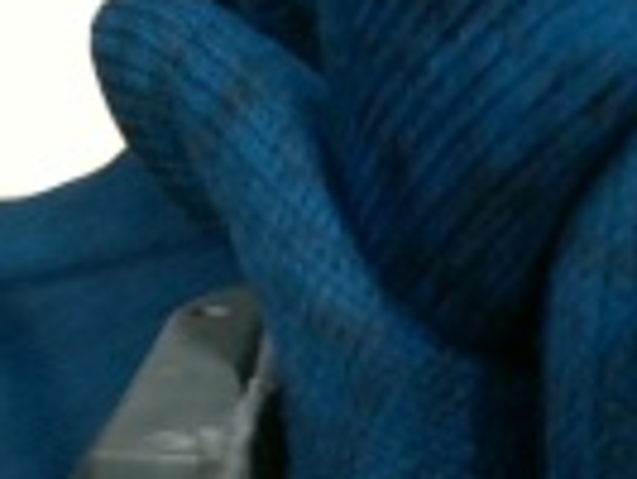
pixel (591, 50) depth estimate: 0.065 meters.
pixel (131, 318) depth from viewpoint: 0.239 meters.
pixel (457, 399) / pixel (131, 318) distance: 0.170 meters.
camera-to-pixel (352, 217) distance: 0.079 meters.
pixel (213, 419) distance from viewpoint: 0.080 meters.
